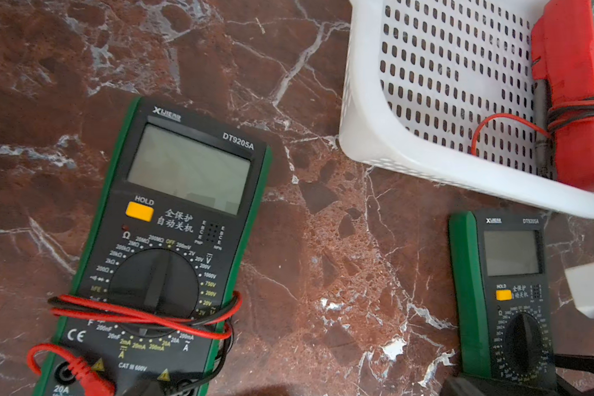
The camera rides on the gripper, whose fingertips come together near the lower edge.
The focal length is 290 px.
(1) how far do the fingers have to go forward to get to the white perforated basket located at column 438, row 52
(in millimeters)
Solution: 236
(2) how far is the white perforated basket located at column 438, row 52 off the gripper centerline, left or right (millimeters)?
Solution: 124 to the right
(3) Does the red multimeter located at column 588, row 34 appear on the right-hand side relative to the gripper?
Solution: yep
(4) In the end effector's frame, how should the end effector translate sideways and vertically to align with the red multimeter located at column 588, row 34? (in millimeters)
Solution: 242 to the right / 116 up
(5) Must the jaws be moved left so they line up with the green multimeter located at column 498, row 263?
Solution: nope
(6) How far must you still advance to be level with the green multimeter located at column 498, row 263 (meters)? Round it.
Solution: 0.14
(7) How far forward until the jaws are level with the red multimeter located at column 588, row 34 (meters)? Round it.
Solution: 0.22
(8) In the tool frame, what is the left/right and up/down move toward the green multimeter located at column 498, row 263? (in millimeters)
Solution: 164 to the right / 42 down
